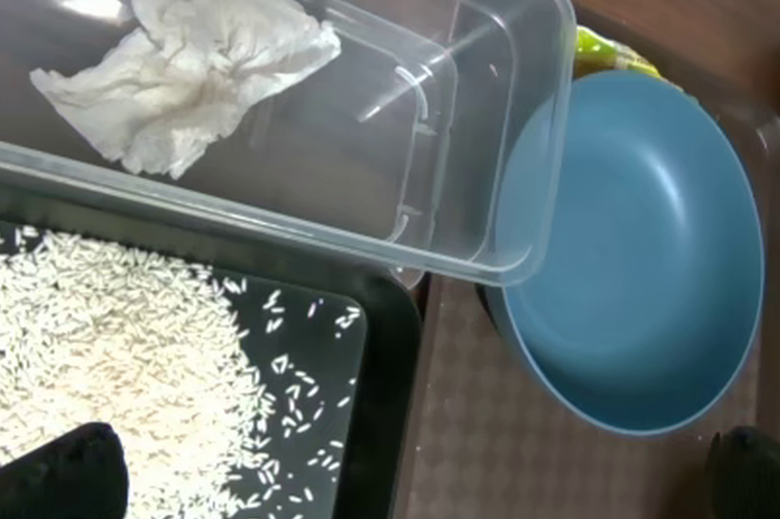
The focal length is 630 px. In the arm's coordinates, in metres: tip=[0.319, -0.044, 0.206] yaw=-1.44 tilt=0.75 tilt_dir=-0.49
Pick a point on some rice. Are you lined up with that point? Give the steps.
Rice: at (78, 334)
Where the gripper would land if lowered vertically: (189, 366)
Gap right in the picture ~ -0.046 m
Gap up in the picture ~ 0.014 m
Picture right, in the arm's axes = (cos(yaw), sin(yaw)) = (cos(-1.44), sin(-1.44)) = (0.130, -0.991)
Picture up, in the arm's axes = (-sin(yaw), cos(yaw)) = (0.991, 0.130)
Move = gap right * picture right + gap up * picture up = -0.046 * (0.130, -0.991) + 0.014 * (0.991, 0.130) = (0.008, 0.047) m
Goal = tip + move = (0.319, -0.044) + (0.008, 0.047) = (0.327, 0.003) m
Length of the move = sqrt(0.008**2 + 0.047**2) = 0.048 m
Lined up (within 0.02 m)? 0.048 >= 0.02, so no
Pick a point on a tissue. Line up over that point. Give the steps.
Tissue: at (229, 43)
Where the gripper would land if lowered vertically: (189, 366)
Gap right in the picture ~ 0.004 m
Gap up in the picture ~ 0.139 m
Picture right, in the arm's axes = (cos(yaw), sin(yaw)) = (cos(-1.44), sin(-1.44)) = (0.130, -0.991)
Picture up, in the arm's axes = (-sin(yaw), cos(yaw)) = (0.991, 0.130)
Move = gap right * picture right + gap up * picture up = 0.004 * (0.130, -0.991) + 0.139 * (0.991, 0.130) = (0.138, 0.014) m
Goal = tip + move = (0.319, -0.044) + (0.138, 0.014) = (0.457, -0.030) m
Length of the move = sqrt(0.138**2 + 0.014**2) = 0.139 m
Lined up before moving (within 0.02 m)? 0.139 >= 0.02, so no
